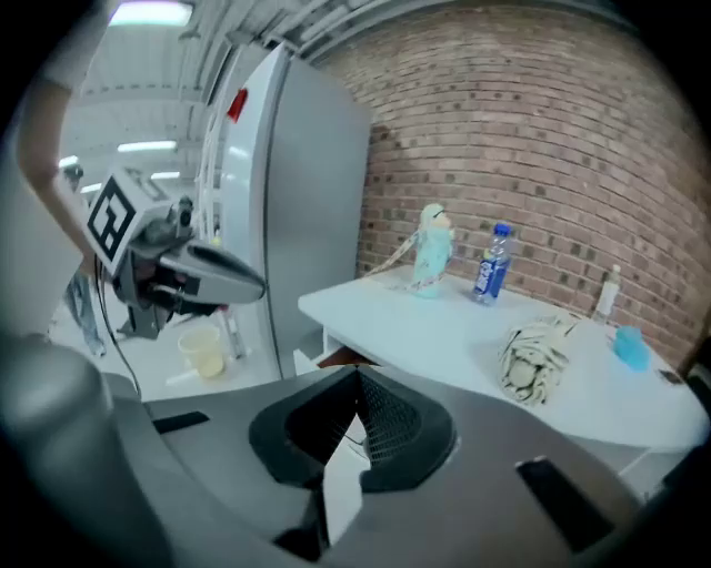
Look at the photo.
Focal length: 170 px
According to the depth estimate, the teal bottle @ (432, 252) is 35.5 cm from the camera.
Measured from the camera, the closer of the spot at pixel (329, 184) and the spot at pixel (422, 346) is the spot at pixel (422, 346).
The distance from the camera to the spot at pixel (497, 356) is 20.4 cm.
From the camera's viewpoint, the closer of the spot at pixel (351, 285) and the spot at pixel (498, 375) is the spot at pixel (498, 375).
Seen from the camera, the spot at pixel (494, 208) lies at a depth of 49.6 cm.
